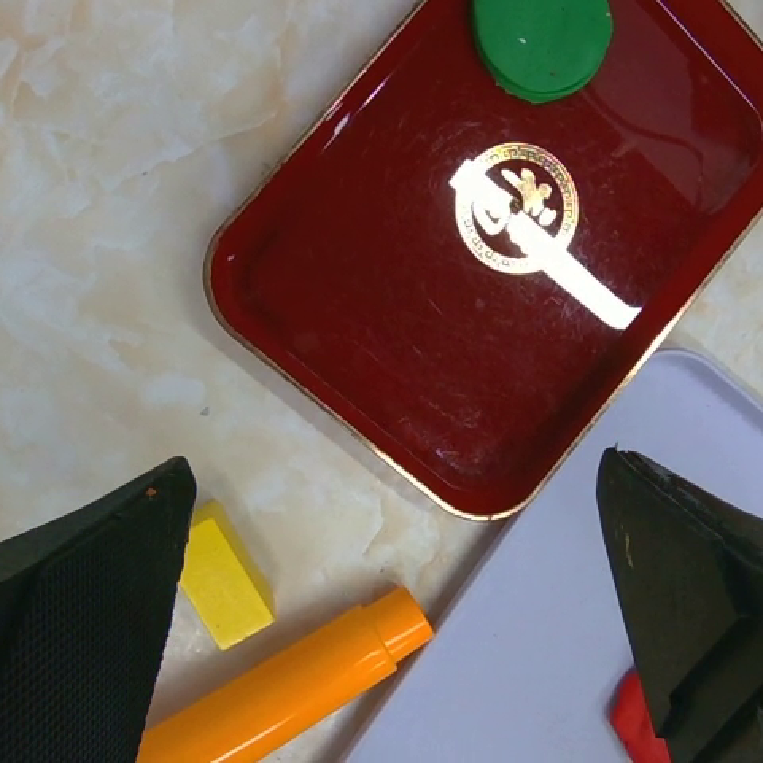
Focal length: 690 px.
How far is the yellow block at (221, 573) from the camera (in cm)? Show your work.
True size: about 2.6 cm
Opposite edges: (188, 594), (248, 557)
Size in pixels = sqrt((248 - 188)^2 + (594 - 557)^2) = 70 px
Distance from the camera = focal length * true size / size in pixels = 690 * 2.6 / 70 = 25.6 cm
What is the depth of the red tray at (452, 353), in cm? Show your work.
True size: about 16.8 cm
Opposite edges: (361, 73), (669, 327)
Size in pixels = sqrt((669 - 361)^2 + (327 - 73)^2) = 399 px
Distance from the camera = focal length * true size / size in pixels = 690 * 16.8 / 399 = 29.1 cm
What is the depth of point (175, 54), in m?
0.268
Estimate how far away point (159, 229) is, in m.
0.274
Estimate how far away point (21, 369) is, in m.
0.269
